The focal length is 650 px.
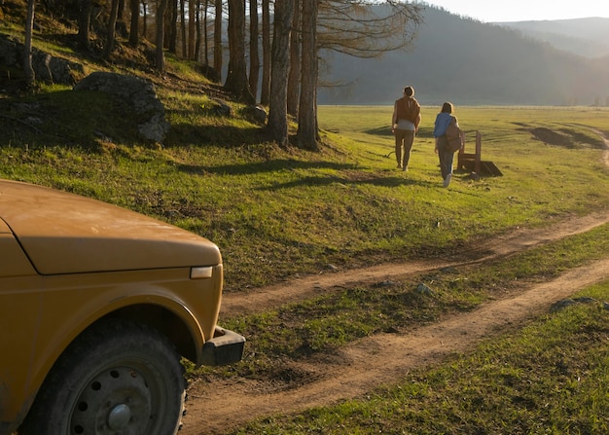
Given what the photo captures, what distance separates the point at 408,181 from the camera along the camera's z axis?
17.2m

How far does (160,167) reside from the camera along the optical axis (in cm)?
1198

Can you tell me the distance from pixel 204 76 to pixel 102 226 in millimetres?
24750

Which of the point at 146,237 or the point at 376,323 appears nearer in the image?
the point at 146,237

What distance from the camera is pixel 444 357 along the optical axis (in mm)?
6109

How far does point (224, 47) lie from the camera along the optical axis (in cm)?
2870

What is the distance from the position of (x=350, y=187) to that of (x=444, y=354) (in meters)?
8.44

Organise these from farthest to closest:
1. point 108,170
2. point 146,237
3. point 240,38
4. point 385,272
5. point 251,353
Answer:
point 240,38, point 108,170, point 385,272, point 251,353, point 146,237

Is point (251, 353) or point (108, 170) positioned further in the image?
point (108, 170)

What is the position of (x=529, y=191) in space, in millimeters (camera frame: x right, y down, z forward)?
(6670, -778, 19250)

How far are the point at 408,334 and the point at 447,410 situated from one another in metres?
1.91

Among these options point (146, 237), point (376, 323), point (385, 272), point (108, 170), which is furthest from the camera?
point (108, 170)

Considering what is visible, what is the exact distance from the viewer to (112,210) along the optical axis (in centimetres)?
390

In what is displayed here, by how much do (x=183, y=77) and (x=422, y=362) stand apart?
1936cm

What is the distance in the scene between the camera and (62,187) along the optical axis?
956cm

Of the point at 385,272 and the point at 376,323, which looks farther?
the point at 385,272

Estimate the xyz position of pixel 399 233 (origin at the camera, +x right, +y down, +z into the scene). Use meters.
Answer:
(1.73, 0.28, 11.86)

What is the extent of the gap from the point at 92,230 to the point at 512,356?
13.8ft

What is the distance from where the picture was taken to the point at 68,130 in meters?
11.9

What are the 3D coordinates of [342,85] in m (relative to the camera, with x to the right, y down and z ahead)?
(1.80, -6.20, 30.44)

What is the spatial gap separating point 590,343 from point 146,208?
632cm

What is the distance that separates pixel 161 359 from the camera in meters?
3.56

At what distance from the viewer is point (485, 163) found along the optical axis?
22.5 m
